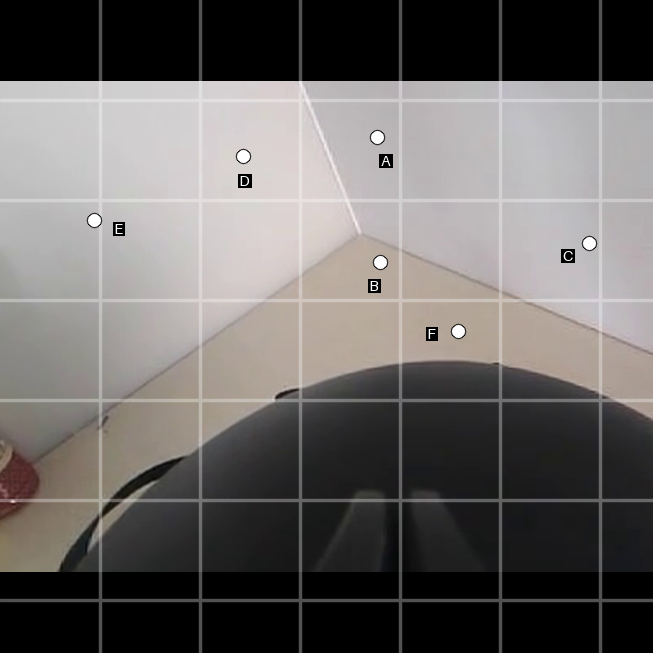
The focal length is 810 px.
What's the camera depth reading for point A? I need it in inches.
34.2 inches

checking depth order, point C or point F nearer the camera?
point C

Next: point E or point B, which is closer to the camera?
point E

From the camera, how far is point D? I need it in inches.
37.2 inches

